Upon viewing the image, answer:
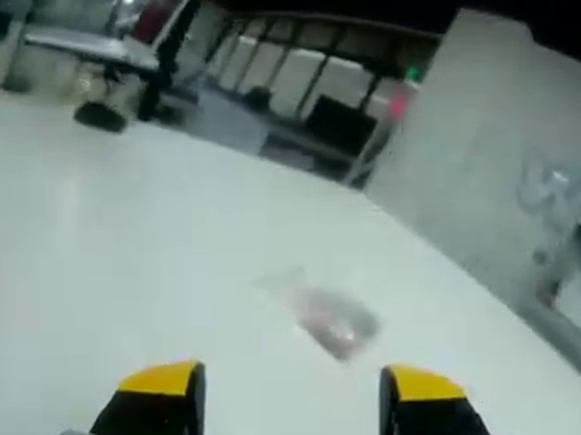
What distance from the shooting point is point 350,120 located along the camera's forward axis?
315.8 centimetres

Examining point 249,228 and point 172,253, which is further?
point 249,228

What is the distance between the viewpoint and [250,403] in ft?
0.588

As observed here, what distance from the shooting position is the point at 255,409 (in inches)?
6.94

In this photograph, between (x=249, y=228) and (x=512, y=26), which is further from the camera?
(x=512, y=26)

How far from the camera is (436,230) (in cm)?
260.3

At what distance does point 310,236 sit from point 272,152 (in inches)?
73.89

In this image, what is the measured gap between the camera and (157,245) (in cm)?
28.0

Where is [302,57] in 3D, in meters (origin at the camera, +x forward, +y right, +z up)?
(4.201, 0.183, 2.270)

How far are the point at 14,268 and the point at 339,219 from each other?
1.916ft

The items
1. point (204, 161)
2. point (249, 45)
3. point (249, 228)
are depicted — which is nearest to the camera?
point (249, 228)

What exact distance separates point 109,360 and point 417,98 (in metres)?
3.125

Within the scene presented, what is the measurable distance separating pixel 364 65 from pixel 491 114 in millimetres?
1869

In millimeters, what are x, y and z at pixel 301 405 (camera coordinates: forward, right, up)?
(196, 8, -129)

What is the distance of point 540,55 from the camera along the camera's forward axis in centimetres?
200.5

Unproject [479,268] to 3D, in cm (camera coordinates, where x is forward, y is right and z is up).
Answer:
(235.8, 157.4, -42.5)

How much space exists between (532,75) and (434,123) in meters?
1.102

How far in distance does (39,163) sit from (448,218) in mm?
2787

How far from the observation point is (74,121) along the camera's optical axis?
0.434 meters

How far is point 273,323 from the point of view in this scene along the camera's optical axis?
0.266m

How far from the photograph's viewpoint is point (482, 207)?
2379 millimetres

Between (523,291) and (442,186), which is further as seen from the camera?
(442,186)

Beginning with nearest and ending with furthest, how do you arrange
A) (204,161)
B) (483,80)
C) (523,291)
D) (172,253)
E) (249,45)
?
(172,253), (204,161), (523,291), (483,80), (249,45)
